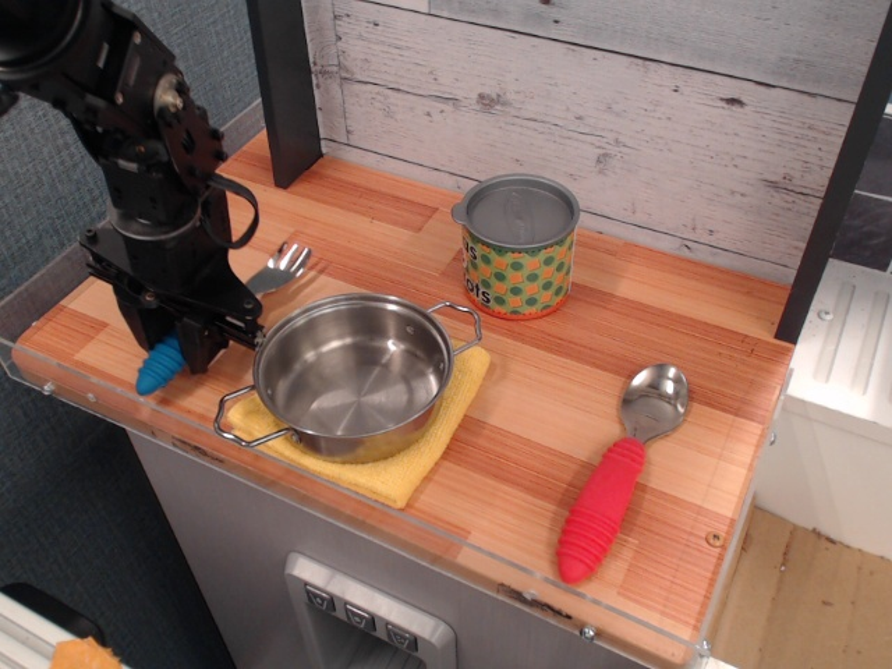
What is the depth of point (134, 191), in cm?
35.9
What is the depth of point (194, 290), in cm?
41.1
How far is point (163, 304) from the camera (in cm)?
43.2
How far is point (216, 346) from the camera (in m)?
0.462
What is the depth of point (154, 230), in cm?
37.2
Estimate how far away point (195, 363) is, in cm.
44.5
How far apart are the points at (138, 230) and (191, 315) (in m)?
0.061
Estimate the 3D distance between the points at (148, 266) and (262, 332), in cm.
6.3
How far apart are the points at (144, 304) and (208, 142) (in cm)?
10.6
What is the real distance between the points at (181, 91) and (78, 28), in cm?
8.2
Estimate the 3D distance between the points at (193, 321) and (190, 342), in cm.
1.5
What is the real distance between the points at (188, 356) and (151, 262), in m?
0.065
